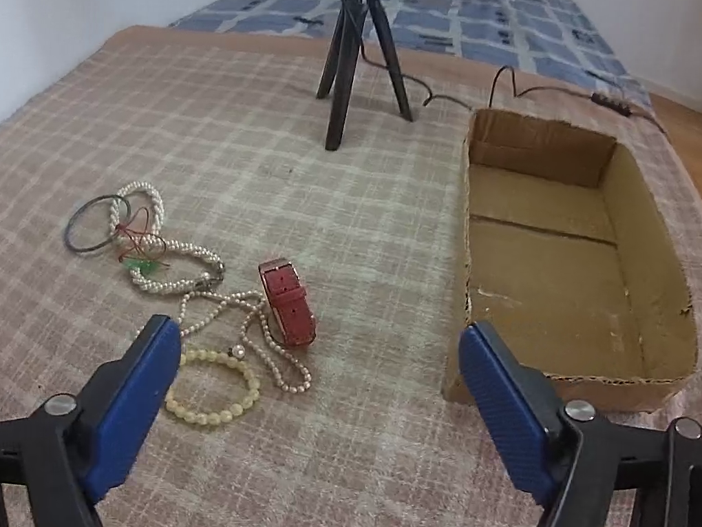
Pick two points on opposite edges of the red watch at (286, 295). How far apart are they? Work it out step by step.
Actual size ≈ 5.5 cm
Edges: (274, 259), (304, 345)
Apparent size = sqrt((304 - 274)^2 + (345 - 259)^2) = 91 px
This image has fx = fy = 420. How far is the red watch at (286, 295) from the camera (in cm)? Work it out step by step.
Distance = focal length * actual size / apparent size = 420 * 5.5 / 91 = 25.4 cm
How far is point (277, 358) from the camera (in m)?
0.264
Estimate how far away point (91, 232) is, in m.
0.347
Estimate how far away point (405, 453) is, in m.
0.212
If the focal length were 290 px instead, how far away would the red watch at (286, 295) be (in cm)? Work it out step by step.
Distance = focal length * actual size / apparent size = 290 * 5.5 / 91 = 17.5 cm
